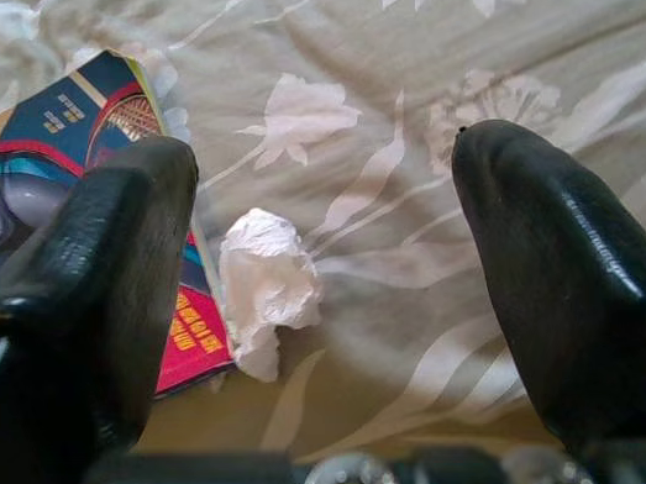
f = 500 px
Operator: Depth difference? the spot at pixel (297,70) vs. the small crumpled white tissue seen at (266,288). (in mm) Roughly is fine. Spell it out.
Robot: fifty-nine millimetres
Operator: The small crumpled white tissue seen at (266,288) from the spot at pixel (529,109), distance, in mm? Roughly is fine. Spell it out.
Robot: one hundred twenty-seven millimetres
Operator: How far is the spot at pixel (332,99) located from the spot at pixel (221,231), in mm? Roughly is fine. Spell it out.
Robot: seventy-five millimetres
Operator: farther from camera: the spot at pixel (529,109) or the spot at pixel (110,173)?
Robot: the spot at pixel (529,109)
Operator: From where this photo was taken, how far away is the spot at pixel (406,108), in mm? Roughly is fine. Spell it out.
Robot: two hundred five millimetres
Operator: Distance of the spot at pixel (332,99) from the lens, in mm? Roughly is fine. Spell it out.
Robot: two hundred thirteen millimetres
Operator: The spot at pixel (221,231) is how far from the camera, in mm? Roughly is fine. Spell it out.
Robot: one hundred ninety-three millimetres
